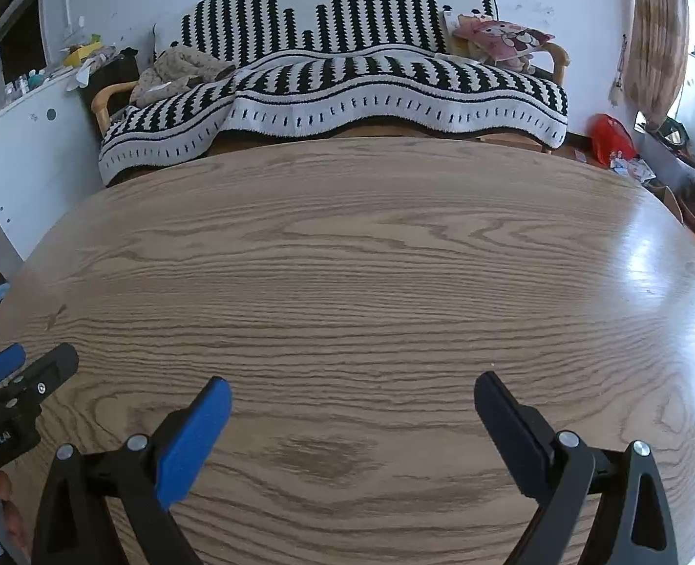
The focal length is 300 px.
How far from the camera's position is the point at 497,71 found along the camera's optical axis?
692mm

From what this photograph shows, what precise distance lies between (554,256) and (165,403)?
1.022 ft

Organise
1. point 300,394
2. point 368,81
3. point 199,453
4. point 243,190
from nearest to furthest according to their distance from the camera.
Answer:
point 199,453, point 300,394, point 243,190, point 368,81

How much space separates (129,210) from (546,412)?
0.483 metres

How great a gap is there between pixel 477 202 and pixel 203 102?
0.839 m

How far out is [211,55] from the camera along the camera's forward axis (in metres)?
0.911

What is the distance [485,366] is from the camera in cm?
15.7

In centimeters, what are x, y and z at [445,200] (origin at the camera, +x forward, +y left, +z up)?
(26.6, -9.2, 7.8)

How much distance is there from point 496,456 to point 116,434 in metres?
0.233

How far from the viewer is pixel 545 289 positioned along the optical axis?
190mm

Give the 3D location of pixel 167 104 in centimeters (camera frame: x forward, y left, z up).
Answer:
(72.0, 58.8, 58.7)

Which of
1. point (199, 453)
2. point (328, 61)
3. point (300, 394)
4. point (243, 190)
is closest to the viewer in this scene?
point (199, 453)

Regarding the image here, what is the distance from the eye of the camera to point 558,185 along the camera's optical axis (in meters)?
0.287

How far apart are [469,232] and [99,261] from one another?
1.272ft

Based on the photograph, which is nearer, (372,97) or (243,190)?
(243,190)

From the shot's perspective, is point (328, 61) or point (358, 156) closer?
point (358, 156)

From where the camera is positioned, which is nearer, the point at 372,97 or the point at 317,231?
the point at 317,231

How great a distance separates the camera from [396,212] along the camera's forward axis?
10.06 inches

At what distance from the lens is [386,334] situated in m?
0.177

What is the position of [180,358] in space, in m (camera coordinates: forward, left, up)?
(0.173, 0.112, -0.050)

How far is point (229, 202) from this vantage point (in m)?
0.291

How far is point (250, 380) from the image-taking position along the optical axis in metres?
0.162

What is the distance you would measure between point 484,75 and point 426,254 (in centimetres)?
82.8
